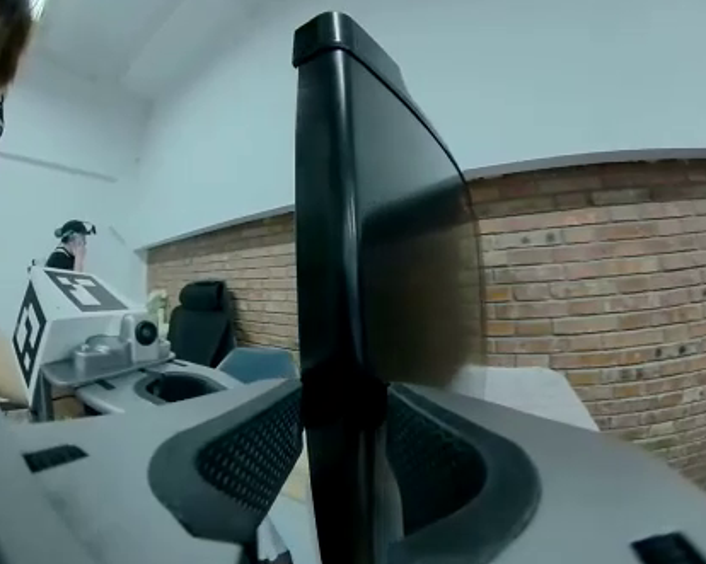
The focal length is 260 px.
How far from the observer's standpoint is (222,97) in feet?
4.430

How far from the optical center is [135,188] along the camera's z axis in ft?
6.807

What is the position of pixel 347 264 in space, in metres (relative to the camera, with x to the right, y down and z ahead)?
(-0.002, -0.007, 0.104)

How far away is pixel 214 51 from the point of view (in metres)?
1.444

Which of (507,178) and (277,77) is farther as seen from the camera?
(277,77)

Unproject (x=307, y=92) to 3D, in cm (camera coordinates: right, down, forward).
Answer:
(-2.2, -9.3, 10.7)

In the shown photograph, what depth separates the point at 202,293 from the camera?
1.340 m

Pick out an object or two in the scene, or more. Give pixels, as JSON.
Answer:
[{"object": "door", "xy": [348, 471]}, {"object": "brick wall", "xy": [650, 275]}]

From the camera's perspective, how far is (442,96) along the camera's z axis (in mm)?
757

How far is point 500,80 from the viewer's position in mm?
660

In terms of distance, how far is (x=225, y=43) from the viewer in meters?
1.367

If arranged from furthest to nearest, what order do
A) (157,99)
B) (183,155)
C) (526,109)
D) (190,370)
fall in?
(157,99) > (183,155) > (526,109) > (190,370)

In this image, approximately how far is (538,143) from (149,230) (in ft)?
8.781

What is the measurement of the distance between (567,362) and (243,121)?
74.41 inches

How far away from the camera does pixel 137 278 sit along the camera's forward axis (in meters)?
2.138

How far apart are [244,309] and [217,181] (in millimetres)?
780

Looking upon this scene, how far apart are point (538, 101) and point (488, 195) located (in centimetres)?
36.5

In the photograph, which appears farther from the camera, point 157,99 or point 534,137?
point 157,99
